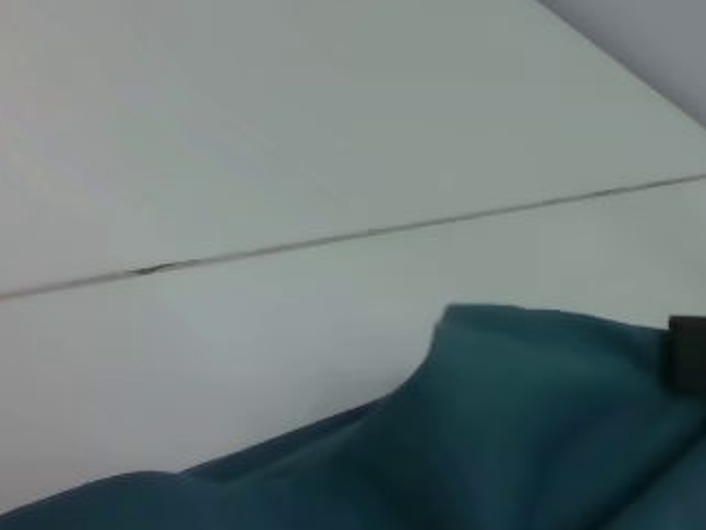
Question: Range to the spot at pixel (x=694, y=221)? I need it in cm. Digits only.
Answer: 68.4

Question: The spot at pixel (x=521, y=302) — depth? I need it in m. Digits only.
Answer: 0.535

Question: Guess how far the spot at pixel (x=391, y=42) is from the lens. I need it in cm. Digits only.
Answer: 71.0

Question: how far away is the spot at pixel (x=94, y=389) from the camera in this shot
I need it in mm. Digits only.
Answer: 387

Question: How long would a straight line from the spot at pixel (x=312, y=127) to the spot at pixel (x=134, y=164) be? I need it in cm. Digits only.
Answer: 11.3

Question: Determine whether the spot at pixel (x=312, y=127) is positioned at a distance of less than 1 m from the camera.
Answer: Yes

